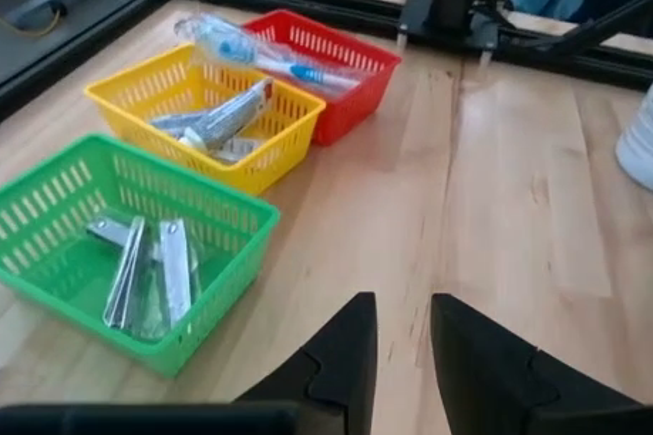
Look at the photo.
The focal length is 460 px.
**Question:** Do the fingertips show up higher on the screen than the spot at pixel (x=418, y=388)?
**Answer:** Yes.

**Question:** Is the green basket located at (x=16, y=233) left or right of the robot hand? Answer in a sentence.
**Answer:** Measured against the claw, the green basket located at (x=16, y=233) lies left.

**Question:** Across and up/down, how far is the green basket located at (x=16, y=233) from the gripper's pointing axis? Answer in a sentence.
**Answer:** The alignment correction needed for the green basket located at (x=16, y=233) in the gripper's own frame is 223 mm to the left and 37 mm down.

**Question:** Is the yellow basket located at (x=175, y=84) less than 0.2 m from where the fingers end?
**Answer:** No.

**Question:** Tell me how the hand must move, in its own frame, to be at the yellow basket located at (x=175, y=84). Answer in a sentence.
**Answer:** Measured from the fingertips in gripper coordinates, the yellow basket located at (x=175, y=84) lies 178 mm to the left, 44 mm up and 330 mm forward.

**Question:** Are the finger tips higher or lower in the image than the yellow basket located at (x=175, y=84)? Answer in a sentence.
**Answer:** The finger tips are lower in the image.

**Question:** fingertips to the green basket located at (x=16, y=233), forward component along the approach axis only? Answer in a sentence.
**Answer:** Moving straight along its axis, the tool tip reaches the level of the green basket located at (x=16, y=233) after 165 mm.

